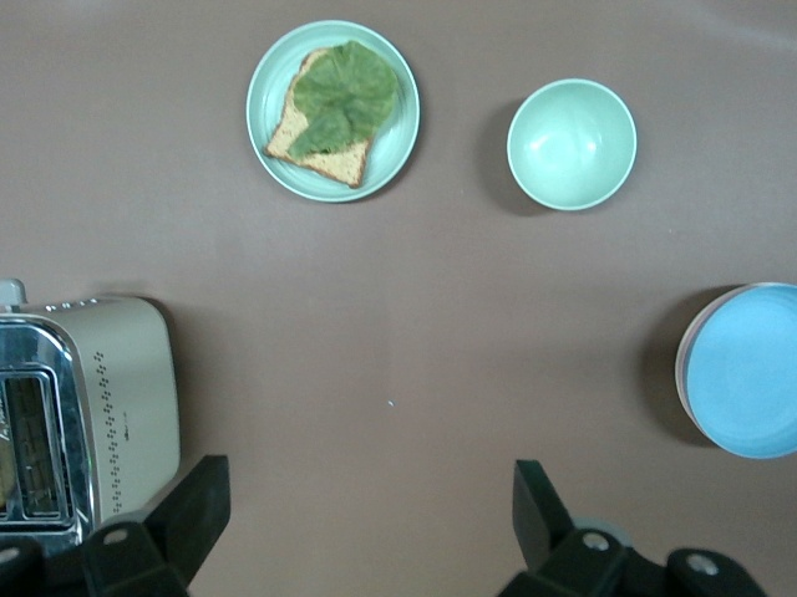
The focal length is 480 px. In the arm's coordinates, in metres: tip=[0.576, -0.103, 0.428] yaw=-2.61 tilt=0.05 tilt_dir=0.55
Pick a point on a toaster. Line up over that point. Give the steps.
Toaster: pixel (90, 429)
Where the gripper would land: (413, 323)
Gap right in the picture ≈ -0.302 m
Gap up in the picture ≈ -0.077 m
Picture right, in the arm's axes = (cos(yaw), sin(yaw)) = (cos(-2.61), sin(-2.61)) = (-0.862, -0.507)
Picture up, in the arm's axes = (-sin(yaw), cos(yaw)) = (0.507, -0.862)
Move = gap right · picture right + gap up · picture up = -0.302 · (-0.862, -0.507) + (-0.077) · (0.507, -0.862) = (0.221, 0.219) m
Goal = tip + move = (0.576, -0.103) + (0.221, 0.219) = (0.797, 0.116) m
Distance to move = √(0.221² + 0.219²) = 0.311 m
Lined up before the move (within 0.02 m)? 0.311 ≥ 0.02, so no
